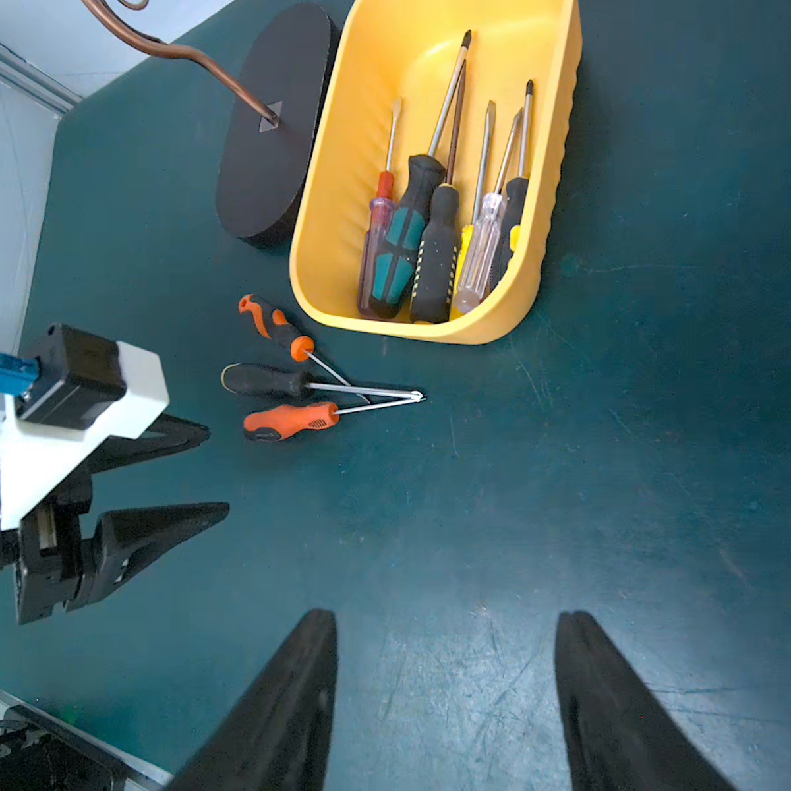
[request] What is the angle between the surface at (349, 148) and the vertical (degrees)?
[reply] ~14°
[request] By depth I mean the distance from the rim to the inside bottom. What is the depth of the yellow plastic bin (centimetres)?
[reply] ~6 centimetres
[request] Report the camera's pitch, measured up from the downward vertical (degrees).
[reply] ~33°
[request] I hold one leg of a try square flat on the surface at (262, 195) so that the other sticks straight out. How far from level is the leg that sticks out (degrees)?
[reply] ~88°
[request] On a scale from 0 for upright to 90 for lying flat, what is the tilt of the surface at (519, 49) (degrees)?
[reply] ~88°
